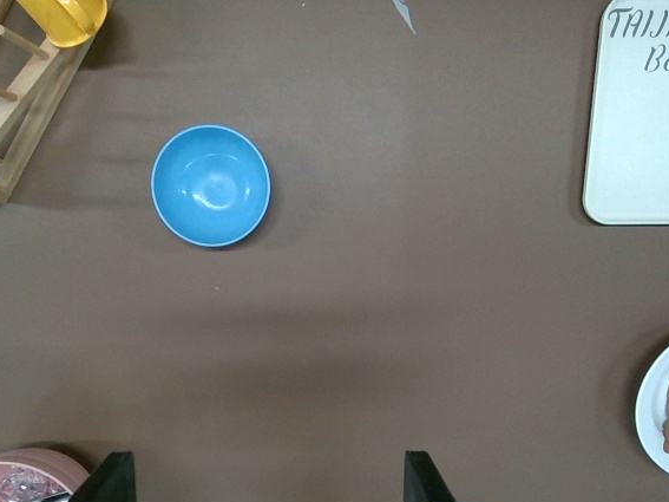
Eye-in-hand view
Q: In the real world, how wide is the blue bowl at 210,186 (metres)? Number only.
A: 0.134
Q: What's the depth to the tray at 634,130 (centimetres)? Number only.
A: 54.7
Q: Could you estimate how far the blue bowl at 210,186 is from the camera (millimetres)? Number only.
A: 547
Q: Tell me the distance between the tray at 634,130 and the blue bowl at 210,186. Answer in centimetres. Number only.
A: 51.5
